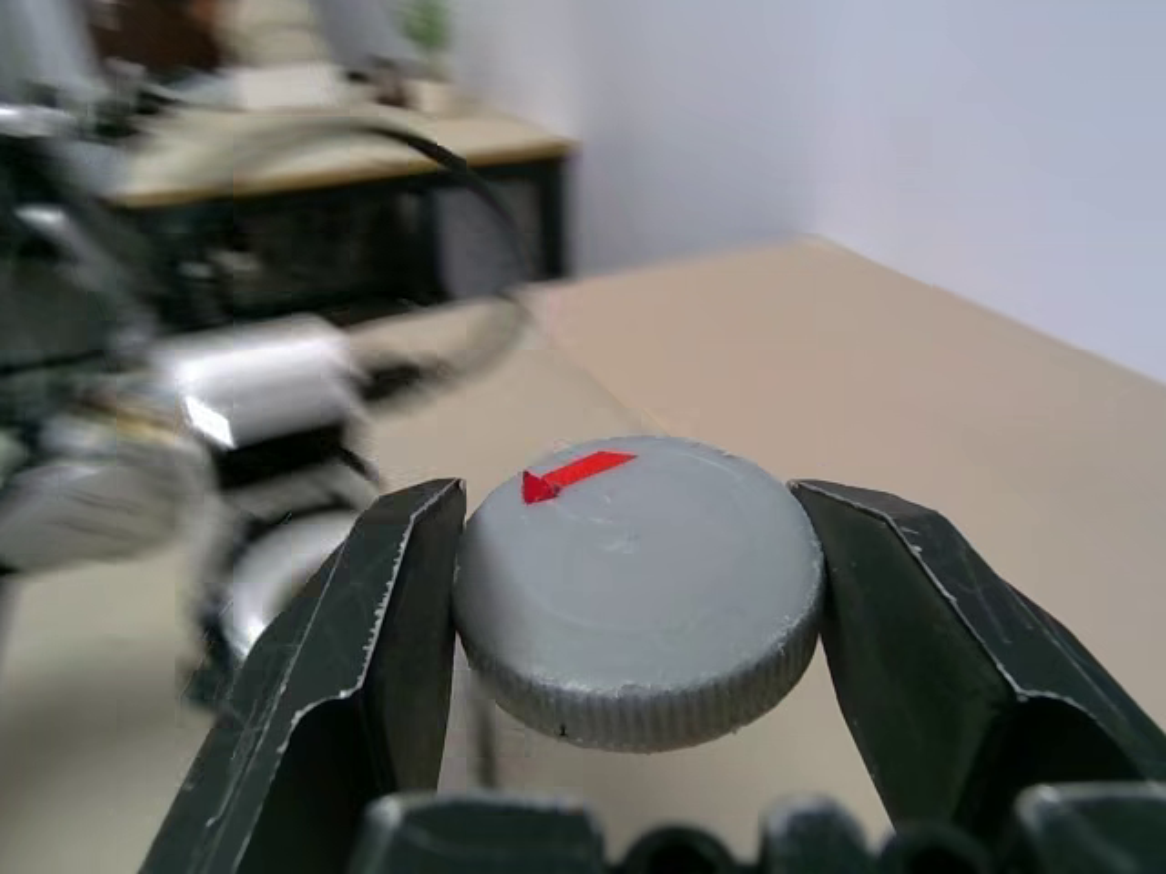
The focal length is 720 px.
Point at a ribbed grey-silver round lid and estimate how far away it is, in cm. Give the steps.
Position in the image: (638, 609)
Opposite edges: (454, 594), (822, 594)
Span in pixels = 822 − 454 = 368 px
Actual span ≈ 4.5 cm
Depth = focal length × actual span / span in pixels = 720 × 4.5 / 368 = 8.8 cm
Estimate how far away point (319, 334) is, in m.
0.211
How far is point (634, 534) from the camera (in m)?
0.094
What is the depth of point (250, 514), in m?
0.216
